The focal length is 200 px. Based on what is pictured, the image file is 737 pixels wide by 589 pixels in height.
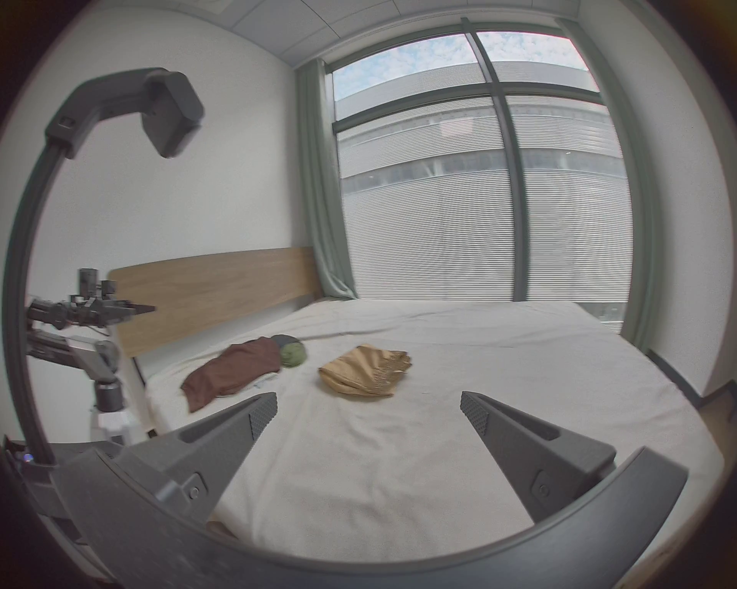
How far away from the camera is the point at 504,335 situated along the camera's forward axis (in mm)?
736

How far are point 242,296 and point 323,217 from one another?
895mm

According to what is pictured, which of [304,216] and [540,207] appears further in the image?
[304,216]

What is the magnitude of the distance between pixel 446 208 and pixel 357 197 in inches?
28.69

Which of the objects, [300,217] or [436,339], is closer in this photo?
[436,339]

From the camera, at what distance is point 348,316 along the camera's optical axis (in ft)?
3.969

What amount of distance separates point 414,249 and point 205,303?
142.3 centimetres

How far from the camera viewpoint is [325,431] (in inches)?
15.90

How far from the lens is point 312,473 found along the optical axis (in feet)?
0.958

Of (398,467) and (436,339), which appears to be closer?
(398,467)

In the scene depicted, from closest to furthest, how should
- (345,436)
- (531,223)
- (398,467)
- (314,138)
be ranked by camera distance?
(398,467), (345,436), (531,223), (314,138)

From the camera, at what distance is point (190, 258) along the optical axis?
2.688ft

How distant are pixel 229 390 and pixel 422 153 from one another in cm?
182.3

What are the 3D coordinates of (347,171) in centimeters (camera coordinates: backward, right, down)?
(-155.5, -17.3, -107.4)

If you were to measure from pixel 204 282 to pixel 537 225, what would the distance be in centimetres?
207.7

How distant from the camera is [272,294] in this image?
4.289ft

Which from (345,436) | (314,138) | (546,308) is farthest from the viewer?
(314,138)

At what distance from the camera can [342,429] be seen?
40.6 cm

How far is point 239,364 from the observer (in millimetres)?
625

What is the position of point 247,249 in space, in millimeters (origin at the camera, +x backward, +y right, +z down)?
(-1171, -790, -295)

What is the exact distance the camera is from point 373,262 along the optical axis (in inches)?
63.68

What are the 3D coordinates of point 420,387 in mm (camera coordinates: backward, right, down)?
(-521, 150, 263)

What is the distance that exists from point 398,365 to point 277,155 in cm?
179.2
